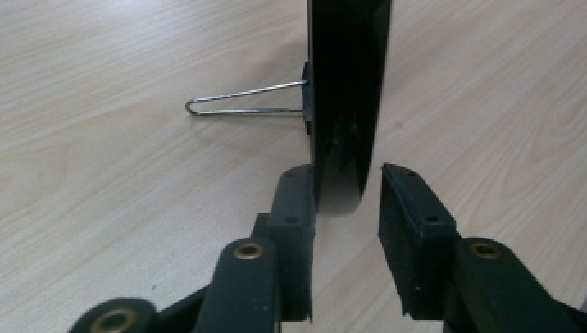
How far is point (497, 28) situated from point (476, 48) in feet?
0.139

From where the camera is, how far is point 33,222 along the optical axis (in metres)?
0.176

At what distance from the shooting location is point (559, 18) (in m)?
0.335

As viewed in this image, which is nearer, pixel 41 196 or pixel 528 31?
pixel 41 196

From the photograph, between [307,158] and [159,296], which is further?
[307,158]

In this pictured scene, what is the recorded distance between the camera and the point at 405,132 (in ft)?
0.777

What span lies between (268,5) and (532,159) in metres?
0.225

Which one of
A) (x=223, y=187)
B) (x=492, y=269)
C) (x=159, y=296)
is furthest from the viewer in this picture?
(x=223, y=187)

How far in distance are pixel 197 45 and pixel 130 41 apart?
42 millimetres

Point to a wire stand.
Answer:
(243, 104)

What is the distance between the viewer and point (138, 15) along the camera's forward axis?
0.250 metres

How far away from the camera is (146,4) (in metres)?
0.256

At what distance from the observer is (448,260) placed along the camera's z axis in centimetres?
7.2

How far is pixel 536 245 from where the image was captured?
8.26 inches

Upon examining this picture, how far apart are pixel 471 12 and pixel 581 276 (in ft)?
0.774

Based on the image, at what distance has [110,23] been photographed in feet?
0.798

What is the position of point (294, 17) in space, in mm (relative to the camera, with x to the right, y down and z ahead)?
(1, -114, 274)

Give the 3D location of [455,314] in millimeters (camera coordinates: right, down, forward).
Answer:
(32, 29, 68)
